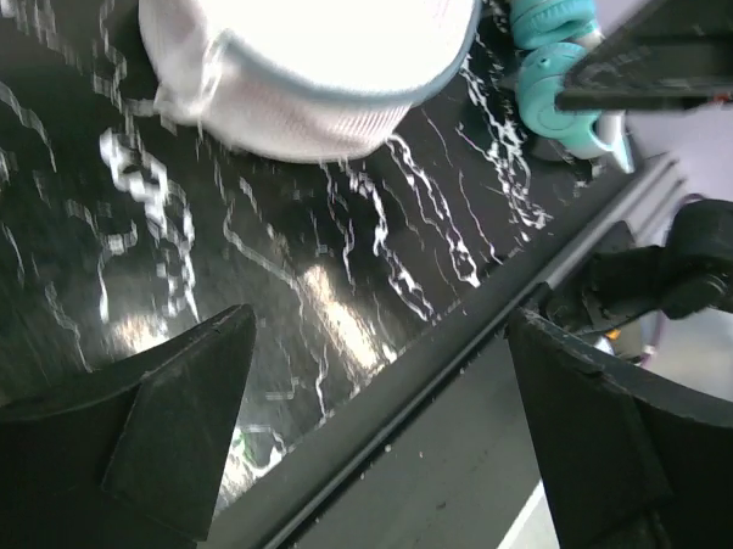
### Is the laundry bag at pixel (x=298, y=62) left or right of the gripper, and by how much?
3.6 centimetres to the left

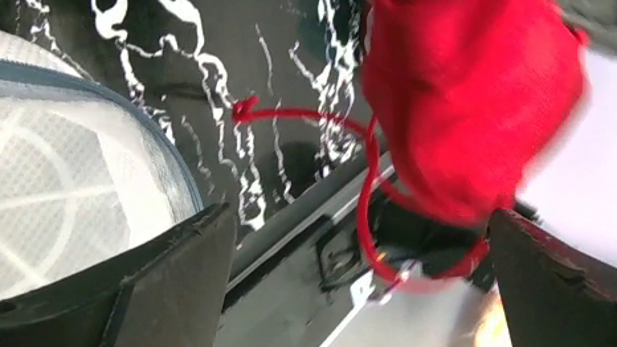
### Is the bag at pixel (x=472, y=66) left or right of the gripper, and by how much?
3.2 centimetres to the right

